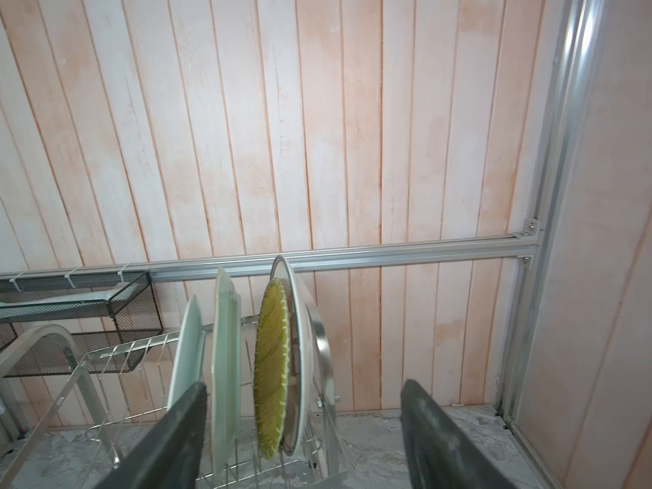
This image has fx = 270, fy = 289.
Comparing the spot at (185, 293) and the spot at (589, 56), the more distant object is the spot at (185, 293).
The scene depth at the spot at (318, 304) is 60.3 cm.
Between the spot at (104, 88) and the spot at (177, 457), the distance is 61.8 cm.
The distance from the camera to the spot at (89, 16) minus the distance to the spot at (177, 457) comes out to 35.8 cm.
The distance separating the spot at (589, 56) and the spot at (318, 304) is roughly 58.8 cm.
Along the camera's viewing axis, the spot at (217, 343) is 22.3 cm out.
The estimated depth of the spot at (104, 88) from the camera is 45.3 cm.
